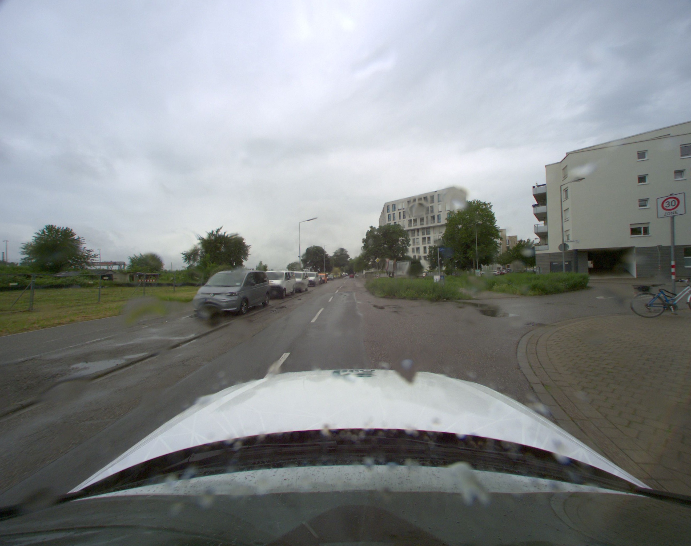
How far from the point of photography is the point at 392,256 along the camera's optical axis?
5415 cm

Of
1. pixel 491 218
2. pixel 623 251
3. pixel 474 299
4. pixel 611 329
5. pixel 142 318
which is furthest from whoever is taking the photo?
pixel 491 218

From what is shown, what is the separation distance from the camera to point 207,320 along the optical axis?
9781 millimetres

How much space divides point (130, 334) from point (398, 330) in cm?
772

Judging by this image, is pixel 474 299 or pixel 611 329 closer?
pixel 611 329

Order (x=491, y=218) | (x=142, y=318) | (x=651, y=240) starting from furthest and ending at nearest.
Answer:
1. (x=491, y=218)
2. (x=651, y=240)
3. (x=142, y=318)

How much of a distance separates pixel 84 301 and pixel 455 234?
178ft

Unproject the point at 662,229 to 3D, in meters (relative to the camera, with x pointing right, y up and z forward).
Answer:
(35.23, 4.69, 29.17)

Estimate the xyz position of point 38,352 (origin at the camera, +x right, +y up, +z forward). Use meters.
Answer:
(-6.98, -1.79, 5.79)

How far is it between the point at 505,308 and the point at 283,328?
8569mm

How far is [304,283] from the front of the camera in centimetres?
2507

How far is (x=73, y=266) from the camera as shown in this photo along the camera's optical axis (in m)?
61.3

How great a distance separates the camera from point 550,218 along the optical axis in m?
35.8

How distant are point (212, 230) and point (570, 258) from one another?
60.7 m

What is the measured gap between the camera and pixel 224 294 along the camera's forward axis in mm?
10144

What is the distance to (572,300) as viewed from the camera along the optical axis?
11.6 metres

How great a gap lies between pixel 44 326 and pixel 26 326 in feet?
1.18

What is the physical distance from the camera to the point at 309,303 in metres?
14.2

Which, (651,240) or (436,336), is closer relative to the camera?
(436,336)

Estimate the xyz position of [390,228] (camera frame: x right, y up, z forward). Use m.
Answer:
(8.50, 8.92, 54.90)

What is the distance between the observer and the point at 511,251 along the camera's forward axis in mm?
44231

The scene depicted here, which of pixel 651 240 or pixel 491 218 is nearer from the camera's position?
pixel 651 240

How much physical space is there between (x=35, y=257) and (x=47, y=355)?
266ft
